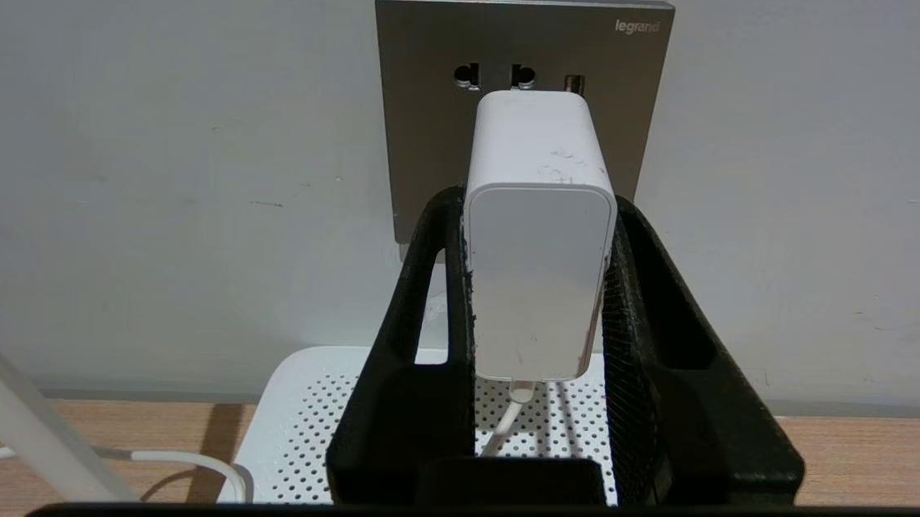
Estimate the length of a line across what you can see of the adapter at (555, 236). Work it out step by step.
True span: about 2.9 cm
Opposite edges: (464, 233), (611, 239)
Span in the image = sqrt((611 - 464)^2 + (239 - 233)^2) = 147 px
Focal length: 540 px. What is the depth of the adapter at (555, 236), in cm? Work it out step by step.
Depth = focal length * true span / span in the image = 540 * 2.9 / 147 = 10.7 cm
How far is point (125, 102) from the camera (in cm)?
17.7
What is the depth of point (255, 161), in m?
0.19
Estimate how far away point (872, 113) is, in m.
0.18
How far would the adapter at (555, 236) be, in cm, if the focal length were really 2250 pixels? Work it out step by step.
Depth = focal length * true span / span in the image = 2250 * 2.9 / 147 = 44.4 cm
